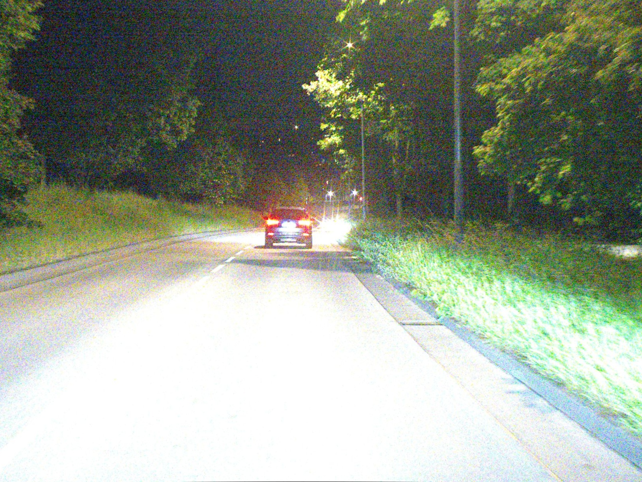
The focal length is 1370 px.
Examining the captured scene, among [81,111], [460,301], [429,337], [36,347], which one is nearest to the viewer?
[36,347]

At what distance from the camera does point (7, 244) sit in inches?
1074

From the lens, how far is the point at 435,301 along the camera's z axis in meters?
20.4

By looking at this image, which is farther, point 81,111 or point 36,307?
point 81,111

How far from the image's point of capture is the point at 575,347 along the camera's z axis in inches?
428

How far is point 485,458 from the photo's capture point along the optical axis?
27.9ft

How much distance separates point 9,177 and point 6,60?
546 cm

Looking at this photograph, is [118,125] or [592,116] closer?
[592,116]

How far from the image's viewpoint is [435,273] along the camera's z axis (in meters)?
21.2

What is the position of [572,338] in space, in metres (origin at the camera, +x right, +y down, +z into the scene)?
(2.05, 0.79, 11.27)

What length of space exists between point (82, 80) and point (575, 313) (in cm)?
4384

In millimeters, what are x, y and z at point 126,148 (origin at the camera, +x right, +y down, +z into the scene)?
(-8141, -3862, 57592)

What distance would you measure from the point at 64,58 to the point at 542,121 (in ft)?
136

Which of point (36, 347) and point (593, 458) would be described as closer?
point (593, 458)

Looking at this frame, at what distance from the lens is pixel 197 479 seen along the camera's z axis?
25.0ft

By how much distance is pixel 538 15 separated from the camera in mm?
25371

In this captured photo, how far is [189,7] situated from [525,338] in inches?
1786

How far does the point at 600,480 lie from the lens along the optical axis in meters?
7.83

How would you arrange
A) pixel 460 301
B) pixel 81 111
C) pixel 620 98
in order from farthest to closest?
pixel 81 111, pixel 460 301, pixel 620 98

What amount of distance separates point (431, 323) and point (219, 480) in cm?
1071

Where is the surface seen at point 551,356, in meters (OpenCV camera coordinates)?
(1.94, 0.97, 11.61)

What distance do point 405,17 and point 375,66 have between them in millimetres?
18221

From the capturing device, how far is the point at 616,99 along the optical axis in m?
12.4
